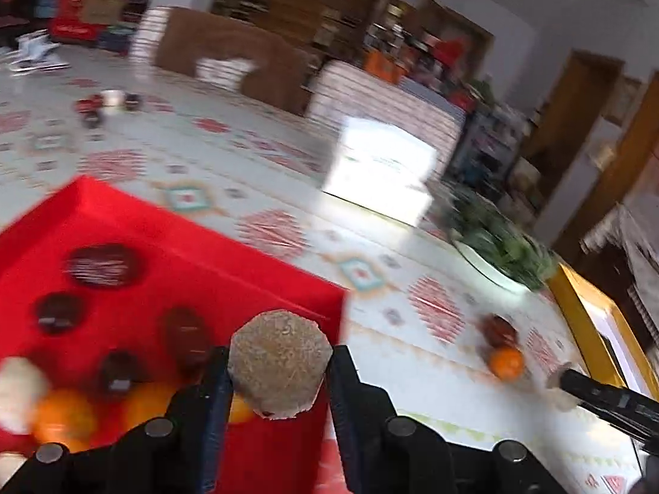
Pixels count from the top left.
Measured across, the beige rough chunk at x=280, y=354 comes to 3.0 cm.
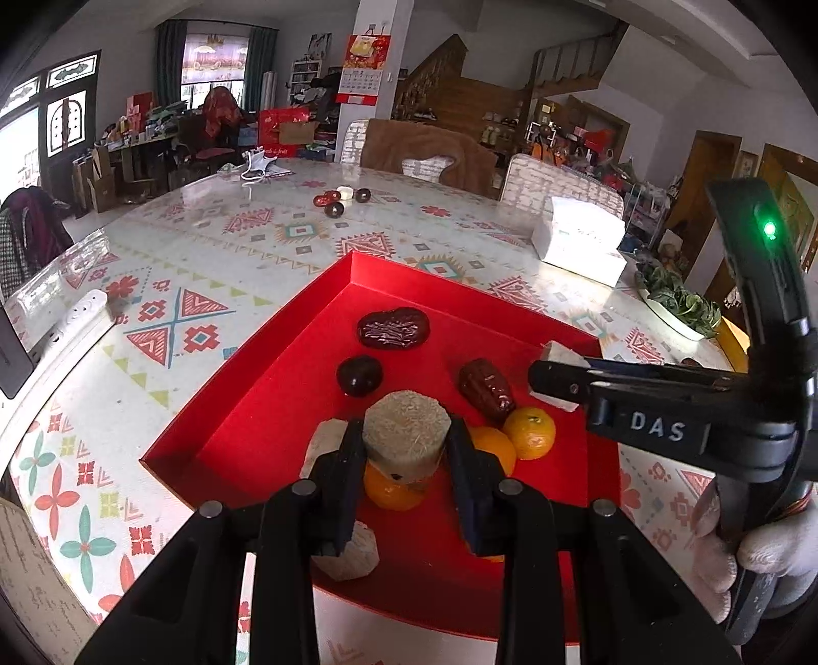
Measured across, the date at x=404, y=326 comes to 2.8 cm.
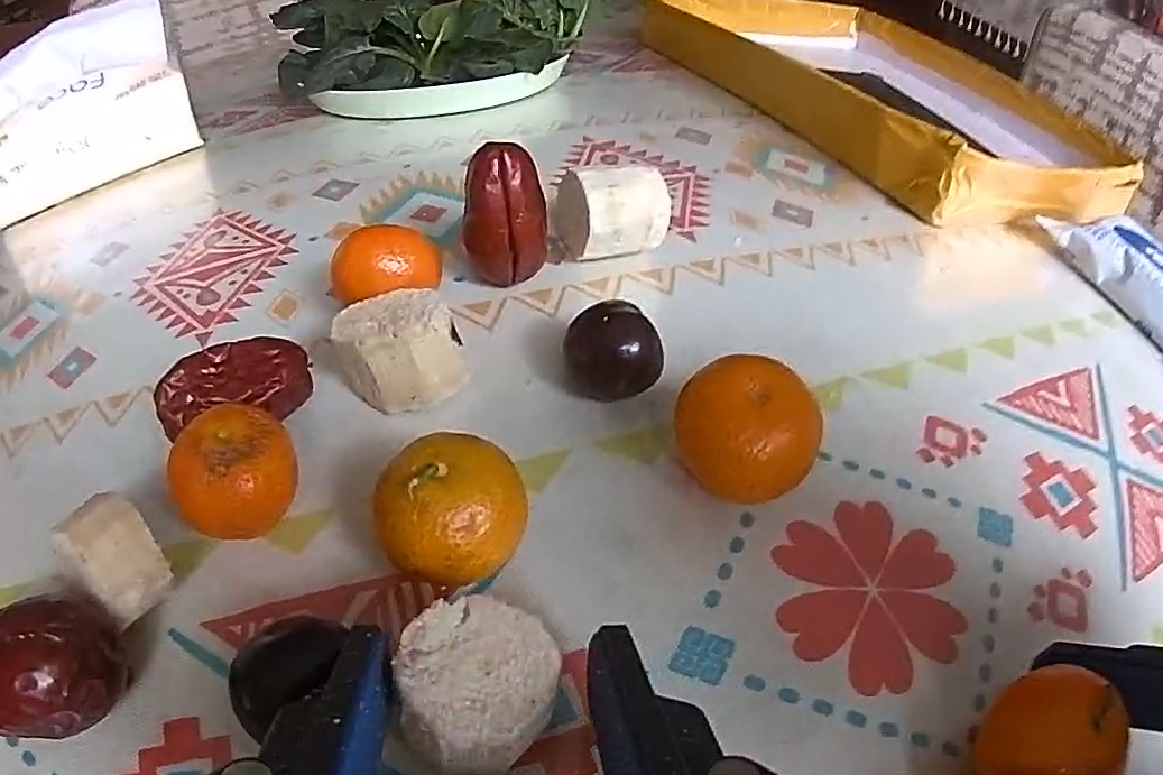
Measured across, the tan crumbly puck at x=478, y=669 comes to 2.6 cm.
